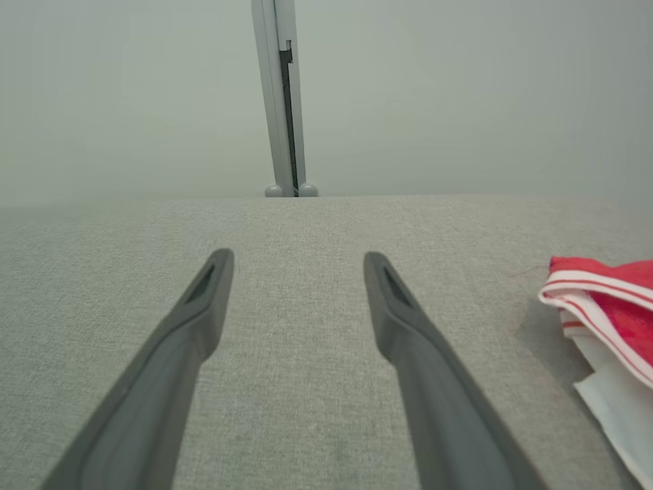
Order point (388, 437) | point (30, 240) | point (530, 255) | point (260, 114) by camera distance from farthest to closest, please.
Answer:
point (260, 114) > point (30, 240) > point (530, 255) > point (388, 437)

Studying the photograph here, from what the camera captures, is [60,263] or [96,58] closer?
[60,263]

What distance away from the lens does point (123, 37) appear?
549 millimetres

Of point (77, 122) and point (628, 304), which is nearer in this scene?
point (628, 304)

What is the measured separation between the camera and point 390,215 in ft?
1.131

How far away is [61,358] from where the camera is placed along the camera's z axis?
0.657 ft

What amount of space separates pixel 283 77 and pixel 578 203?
48.8 centimetres

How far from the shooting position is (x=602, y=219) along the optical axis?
332mm

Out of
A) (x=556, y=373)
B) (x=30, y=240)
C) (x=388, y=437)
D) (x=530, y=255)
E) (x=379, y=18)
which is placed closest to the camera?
(x=388, y=437)

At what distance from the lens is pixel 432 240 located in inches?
11.91

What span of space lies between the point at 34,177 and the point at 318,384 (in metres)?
0.891

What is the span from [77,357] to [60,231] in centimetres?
21.6

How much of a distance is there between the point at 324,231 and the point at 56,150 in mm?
714

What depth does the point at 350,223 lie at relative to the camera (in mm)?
333

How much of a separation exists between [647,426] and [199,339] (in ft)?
0.711

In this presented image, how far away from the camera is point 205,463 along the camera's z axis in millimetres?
154

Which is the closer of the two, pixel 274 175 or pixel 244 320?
pixel 244 320

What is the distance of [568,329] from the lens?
0.188 meters

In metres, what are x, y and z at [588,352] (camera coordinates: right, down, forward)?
(0.138, 0.057, 0.182)

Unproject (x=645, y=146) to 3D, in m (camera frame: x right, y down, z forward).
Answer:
(0.562, -0.173, 0.599)

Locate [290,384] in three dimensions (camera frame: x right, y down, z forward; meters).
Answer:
(-0.021, 0.078, 0.186)

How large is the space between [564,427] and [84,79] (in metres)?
0.823

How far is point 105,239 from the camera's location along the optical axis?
322 millimetres
